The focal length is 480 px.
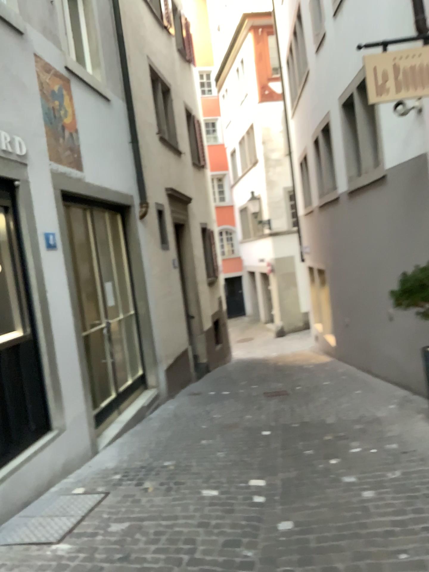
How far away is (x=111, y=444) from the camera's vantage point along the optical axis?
15.5 ft

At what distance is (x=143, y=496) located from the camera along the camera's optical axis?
333 centimetres

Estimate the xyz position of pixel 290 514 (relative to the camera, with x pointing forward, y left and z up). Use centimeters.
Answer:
(285, -46, -139)

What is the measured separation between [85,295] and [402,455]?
3155 millimetres

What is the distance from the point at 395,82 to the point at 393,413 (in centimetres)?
305

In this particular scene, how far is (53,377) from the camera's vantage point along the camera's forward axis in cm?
398

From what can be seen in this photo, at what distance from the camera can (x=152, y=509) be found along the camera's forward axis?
3.10m

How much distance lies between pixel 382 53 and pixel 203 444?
3.71 metres

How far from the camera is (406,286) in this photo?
4234mm

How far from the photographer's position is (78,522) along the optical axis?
301cm

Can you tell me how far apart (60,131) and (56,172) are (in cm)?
45

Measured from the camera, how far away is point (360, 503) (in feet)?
9.41

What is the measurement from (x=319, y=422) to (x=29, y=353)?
2.80 metres

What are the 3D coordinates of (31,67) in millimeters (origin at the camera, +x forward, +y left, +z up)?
(4016, 1526, 1781)

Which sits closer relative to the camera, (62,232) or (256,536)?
(256,536)

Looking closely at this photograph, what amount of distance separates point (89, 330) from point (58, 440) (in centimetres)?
114

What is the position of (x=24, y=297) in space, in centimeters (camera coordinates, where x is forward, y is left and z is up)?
(387, 152, -14)

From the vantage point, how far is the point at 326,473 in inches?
134

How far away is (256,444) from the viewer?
426cm
